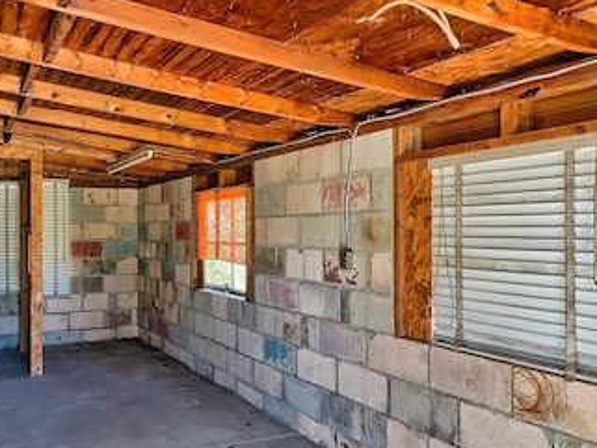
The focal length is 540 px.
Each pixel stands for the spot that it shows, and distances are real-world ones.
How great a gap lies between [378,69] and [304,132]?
1.41 meters

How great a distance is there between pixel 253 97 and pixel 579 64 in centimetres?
161

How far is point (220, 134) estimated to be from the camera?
4224 mm

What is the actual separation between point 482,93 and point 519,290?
0.99 meters

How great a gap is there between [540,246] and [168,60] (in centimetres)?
203

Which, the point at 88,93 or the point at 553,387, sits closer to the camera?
the point at 553,387

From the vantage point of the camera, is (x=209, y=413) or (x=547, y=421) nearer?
(x=547, y=421)

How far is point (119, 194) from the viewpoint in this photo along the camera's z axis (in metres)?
7.41

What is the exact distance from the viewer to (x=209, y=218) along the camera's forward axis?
18.9ft

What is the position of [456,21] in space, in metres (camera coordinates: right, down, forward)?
(0.58, -0.77, 2.30)

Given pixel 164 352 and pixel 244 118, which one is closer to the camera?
pixel 244 118

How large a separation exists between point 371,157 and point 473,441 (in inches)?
69.0

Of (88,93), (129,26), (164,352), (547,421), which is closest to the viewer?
(129,26)

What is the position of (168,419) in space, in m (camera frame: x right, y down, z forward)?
(-1.09, 1.62, 4.29)

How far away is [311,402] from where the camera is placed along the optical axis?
13.3ft

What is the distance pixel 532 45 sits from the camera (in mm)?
2504

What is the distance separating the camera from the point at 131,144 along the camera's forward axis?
4854mm

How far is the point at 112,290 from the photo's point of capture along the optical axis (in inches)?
288

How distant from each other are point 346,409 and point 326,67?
226 cm

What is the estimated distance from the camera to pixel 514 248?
113 inches

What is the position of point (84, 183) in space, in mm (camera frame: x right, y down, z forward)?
(-2918, -563, 7015)

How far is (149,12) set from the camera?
2164mm

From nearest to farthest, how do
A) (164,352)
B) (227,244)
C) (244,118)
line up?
(244,118) < (227,244) < (164,352)
